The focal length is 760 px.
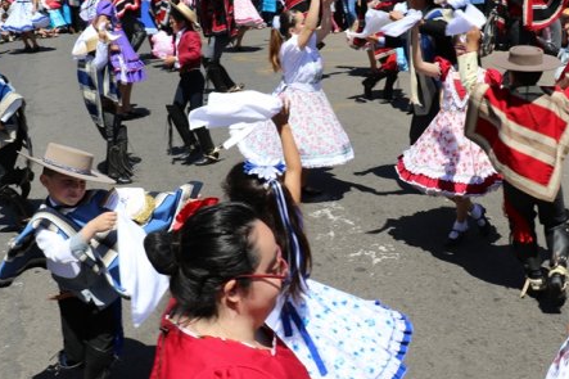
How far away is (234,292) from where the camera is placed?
211 centimetres

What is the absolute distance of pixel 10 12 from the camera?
22.4 m

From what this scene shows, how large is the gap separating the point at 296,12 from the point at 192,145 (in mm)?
2422

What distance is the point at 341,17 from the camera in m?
18.6

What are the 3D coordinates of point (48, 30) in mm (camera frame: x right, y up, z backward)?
(-7488, 5069, -24935)

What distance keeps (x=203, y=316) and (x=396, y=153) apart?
682 cm

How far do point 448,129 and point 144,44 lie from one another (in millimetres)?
15749

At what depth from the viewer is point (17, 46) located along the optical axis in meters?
22.8

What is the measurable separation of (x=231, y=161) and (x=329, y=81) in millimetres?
4599

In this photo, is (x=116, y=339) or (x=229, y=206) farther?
(x=116, y=339)

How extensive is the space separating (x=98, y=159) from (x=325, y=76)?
538cm

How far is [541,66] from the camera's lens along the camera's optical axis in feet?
14.6

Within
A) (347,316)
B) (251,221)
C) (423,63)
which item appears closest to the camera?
(251,221)

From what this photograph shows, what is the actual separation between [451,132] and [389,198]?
1.61m

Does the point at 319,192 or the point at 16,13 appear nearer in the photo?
the point at 319,192

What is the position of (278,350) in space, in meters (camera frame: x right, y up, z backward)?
(-0.02, -0.46, -2.18)

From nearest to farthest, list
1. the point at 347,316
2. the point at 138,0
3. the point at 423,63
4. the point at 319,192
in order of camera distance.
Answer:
1. the point at 347,316
2. the point at 423,63
3. the point at 319,192
4. the point at 138,0

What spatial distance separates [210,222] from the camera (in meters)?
2.17

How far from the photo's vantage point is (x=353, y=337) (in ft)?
9.85

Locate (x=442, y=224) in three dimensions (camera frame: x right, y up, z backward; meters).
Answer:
(1.36, -0.30, -6.51)

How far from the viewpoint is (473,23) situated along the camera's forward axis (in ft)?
17.5

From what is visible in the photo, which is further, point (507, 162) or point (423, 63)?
point (423, 63)

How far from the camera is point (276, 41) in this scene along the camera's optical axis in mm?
7354
